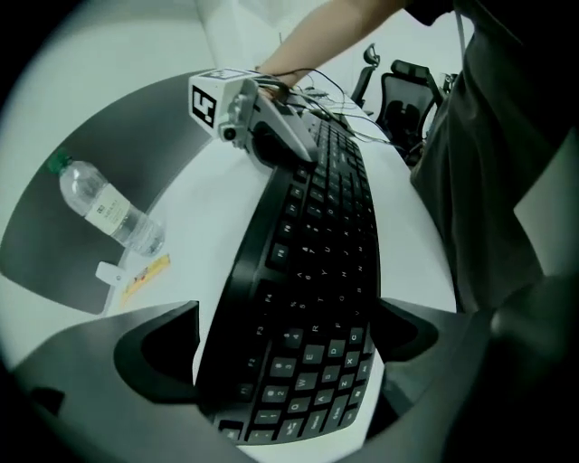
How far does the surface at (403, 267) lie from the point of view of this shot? 14 centimeters
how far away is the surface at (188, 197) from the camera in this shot 25 centimeters
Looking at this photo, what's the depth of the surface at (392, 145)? 29 centimeters
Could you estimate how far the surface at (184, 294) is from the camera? 15 centimeters
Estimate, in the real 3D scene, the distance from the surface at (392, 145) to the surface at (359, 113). 32 centimeters
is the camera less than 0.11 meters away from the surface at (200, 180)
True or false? false
